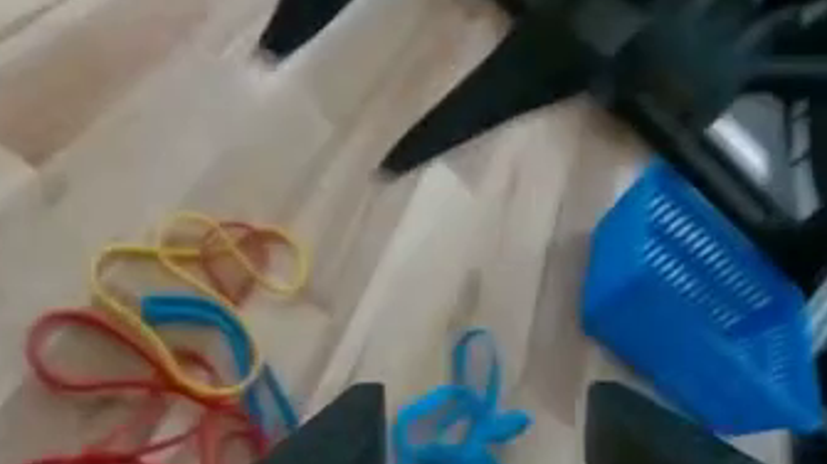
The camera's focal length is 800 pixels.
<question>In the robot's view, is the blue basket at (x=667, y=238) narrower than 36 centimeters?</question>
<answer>Yes</answer>
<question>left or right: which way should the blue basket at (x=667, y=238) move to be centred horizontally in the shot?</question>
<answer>left</answer>
